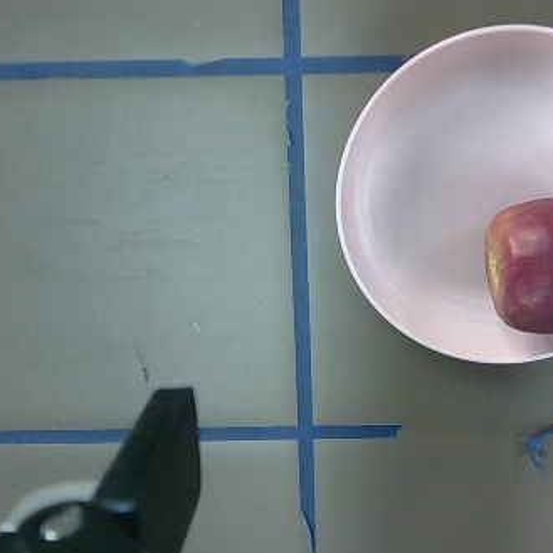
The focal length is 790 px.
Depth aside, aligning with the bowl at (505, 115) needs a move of 57 millimeters to the right and 32 millimeters up.
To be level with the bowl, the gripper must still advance 311 millimeters.
